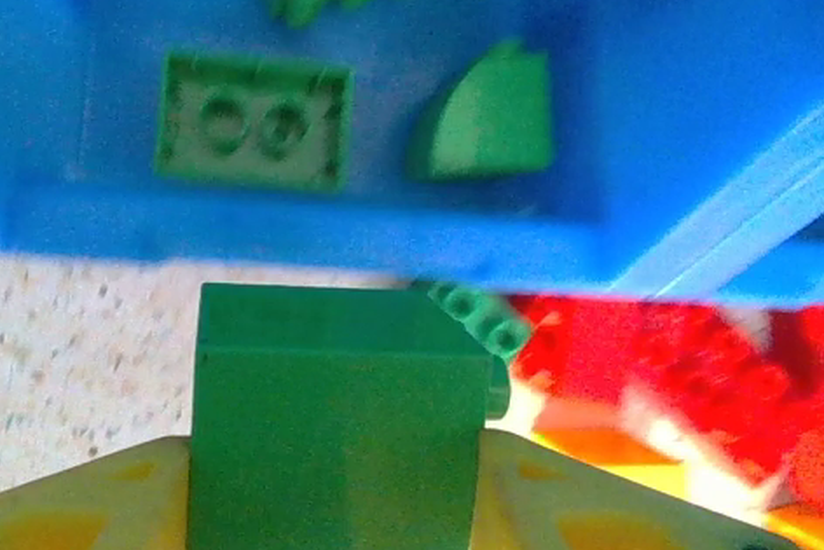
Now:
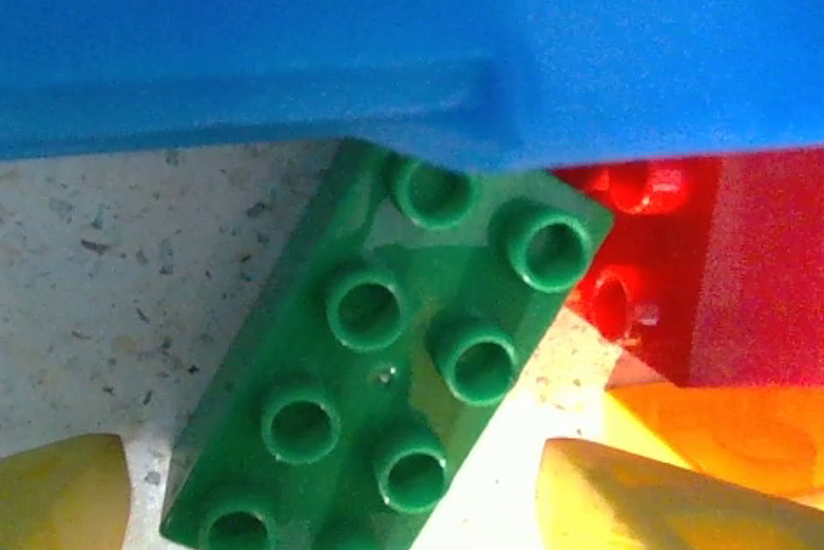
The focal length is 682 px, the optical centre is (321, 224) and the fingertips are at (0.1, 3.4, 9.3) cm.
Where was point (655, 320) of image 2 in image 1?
[553, 381]
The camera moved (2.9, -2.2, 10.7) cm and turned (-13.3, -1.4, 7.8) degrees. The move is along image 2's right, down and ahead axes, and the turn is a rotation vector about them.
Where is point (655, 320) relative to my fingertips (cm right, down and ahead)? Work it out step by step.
In image 1: (553, 381)
Lens distortion: small
With the camera's turn undone = (553, 381) rotated by (13.3, 1.4, -7.8) degrees = (575, 188)
Shift in y = 188 - 320 = -132 px
Pixels from centre = 188 - 224 = -36 px
Depth = (focal length * move down - pixels from centre * move ahead) / shift = (682 * (-2.2) - (-36) * 10.7) / (-132) = (-1500.4 - (-385.2)) / (-132) = -1115.2 / (-132) = 8.4 cm
Right of the camera = (x - centre x) * depth / focal length = (655 - 321) * 8.4 / 682 = 4.1 cm
Down from the camera = (y - centre y) * depth / focal length = (320 - 224) * 8.4 / 682 = 1.2 cm
Offset = (right, down, depth) - fingertips = (4.1, 1.2, 8.4) - (0.1, 3.4, 9.3) = (4.0, -2.2, -0.9) cm
If I closed now, would that point be between the fingertips? no
